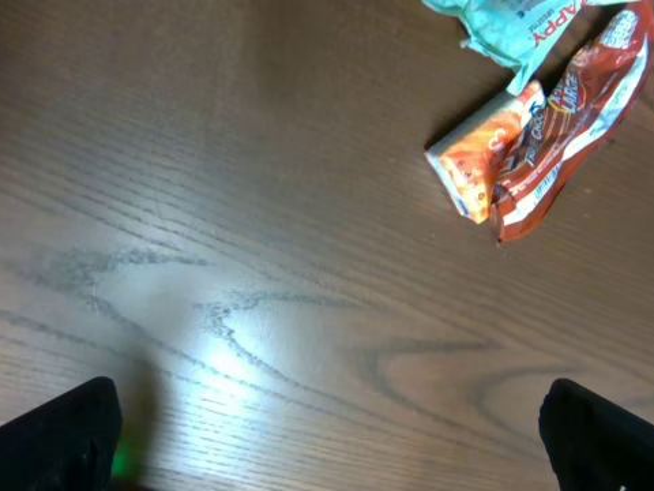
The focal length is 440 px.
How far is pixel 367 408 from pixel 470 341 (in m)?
0.093

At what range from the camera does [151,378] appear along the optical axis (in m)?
0.300

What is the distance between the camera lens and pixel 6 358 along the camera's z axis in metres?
0.280

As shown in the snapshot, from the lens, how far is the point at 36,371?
28.6cm

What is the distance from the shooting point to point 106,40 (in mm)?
237

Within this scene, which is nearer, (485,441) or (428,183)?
(428,183)

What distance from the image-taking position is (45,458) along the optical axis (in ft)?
0.238

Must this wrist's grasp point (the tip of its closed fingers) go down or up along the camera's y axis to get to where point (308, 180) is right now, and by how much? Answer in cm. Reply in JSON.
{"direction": "up", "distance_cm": 7.4}

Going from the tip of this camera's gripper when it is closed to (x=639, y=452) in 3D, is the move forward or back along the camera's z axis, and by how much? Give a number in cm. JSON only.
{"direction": "back", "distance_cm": 3.0}

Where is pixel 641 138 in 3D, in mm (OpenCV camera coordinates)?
(216, -74, 300)

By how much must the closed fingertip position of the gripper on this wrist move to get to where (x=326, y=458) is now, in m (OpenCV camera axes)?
(0.000, 0.132, 0.248)

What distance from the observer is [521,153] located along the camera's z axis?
249 millimetres

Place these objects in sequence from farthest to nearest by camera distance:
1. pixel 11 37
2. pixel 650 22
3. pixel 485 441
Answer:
1. pixel 485 441
2. pixel 650 22
3. pixel 11 37

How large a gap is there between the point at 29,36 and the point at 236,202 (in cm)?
13.7

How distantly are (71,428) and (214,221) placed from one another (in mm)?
202

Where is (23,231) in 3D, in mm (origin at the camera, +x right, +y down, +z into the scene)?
(-179, -8, 259)

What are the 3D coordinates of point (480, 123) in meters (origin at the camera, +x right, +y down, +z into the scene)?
(0.088, -0.070, 0.252)

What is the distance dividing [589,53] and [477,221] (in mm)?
118

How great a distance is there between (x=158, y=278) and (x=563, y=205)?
0.910ft

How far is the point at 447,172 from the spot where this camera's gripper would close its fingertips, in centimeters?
19.5

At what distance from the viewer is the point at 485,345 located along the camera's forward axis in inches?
13.12

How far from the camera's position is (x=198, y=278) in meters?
0.284

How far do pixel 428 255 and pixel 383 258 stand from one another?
3.2 cm

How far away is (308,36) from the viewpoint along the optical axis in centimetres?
25.1

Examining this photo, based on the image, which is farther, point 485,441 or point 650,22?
point 485,441

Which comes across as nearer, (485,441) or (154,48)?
(154,48)

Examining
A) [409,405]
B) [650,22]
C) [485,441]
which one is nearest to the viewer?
[650,22]
